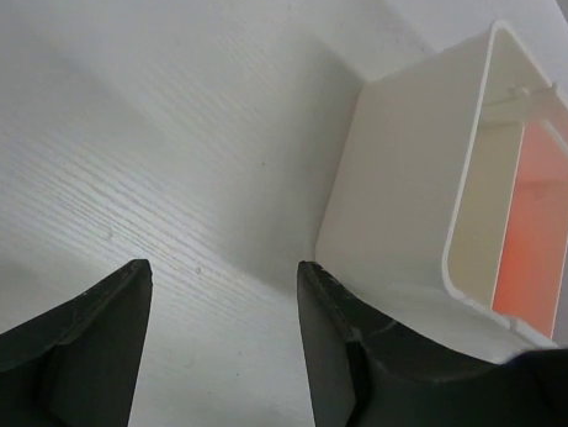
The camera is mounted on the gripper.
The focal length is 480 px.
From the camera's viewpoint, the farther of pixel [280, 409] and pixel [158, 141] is pixel [280, 409].
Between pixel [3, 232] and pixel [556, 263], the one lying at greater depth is pixel [556, 263].
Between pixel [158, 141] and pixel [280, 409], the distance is 15.9 cm.
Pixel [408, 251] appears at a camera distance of 22.2 cm.
